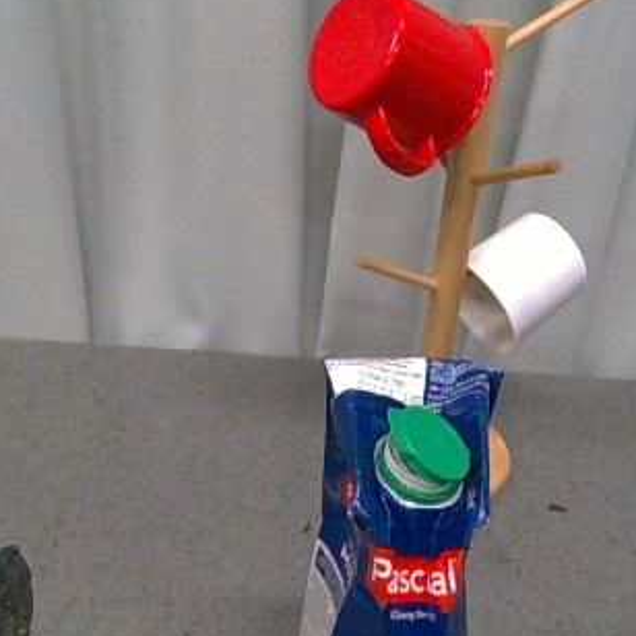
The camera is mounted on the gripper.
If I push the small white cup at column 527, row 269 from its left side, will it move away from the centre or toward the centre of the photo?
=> Away from the centre.
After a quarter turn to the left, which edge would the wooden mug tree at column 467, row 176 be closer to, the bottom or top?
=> Top.
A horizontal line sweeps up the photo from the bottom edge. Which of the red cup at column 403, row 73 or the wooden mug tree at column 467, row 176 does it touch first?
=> The wooden mug tree.
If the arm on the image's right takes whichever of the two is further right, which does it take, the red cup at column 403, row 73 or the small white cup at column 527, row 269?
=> The small white cup.
